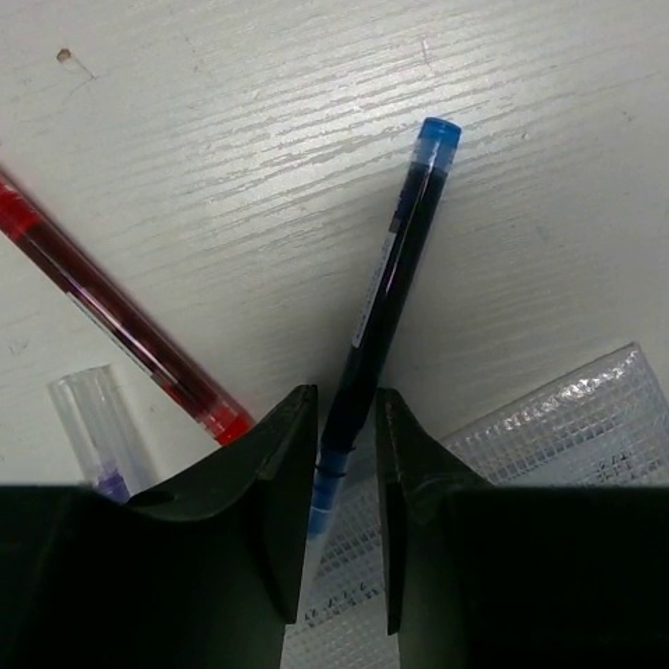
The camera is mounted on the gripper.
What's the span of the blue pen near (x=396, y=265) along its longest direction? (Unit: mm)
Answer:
Roughly 120 millimetres
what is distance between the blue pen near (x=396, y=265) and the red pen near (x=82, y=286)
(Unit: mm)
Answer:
Roughly 82 millimetres
